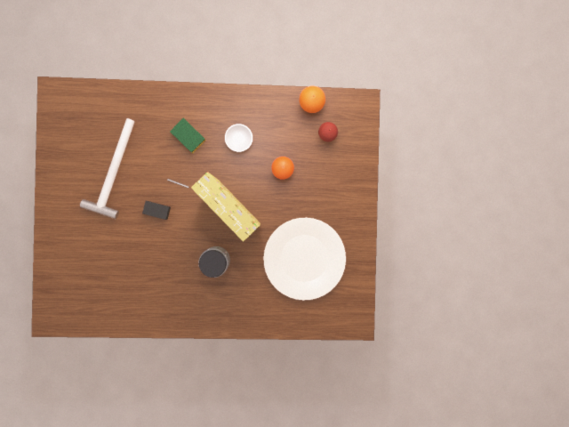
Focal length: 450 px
Prompt: Where along the depth axis is the sponge at [188, 135], counting from the camera, in m? A rough figure will do.
Response: 1.4

Prompt: Estimate depth: the box at [226, 205]. (in m) A rough figure will do.
Response: 1.1

Prompt: the spot at pixel [20, 189] vs the bowl at [238, 137], which is further away
Response: spot at pixel [20, 189]

Prompt: which is nearer, the spot at pixel [162, 56] or the hammer at [110, 176]
Response: hammer at [110, 176]

Prompt: please estimate depth for the spot at pixel [29, 385]
(in m) A rough figure will do.
Response: 2.2

Prompt: Distance between the box at [226, 205] and the bowl at [238, 137] please
(in m) A rough figure will do.
Response: 0.3

Prompt: Need depth of the spot at pixel [281, 261] from the camera. (in m) A rough figure will do.
Response: 1.4

